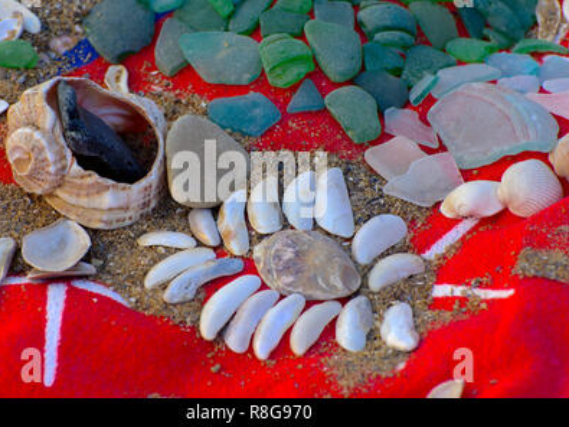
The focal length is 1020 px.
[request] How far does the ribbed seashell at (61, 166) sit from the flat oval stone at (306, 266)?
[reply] Taking depth into account, the flat oval stone at (306, 266) and the ribbed seashell at (61, 166) are 9.7 cm apart.
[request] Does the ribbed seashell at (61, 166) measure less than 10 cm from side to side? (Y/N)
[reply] Y.
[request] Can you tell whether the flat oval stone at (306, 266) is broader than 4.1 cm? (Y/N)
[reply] N.
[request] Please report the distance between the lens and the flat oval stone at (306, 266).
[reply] The z-distance from the camera to the flat oval stone at (306, 266) is 36.4 cm.
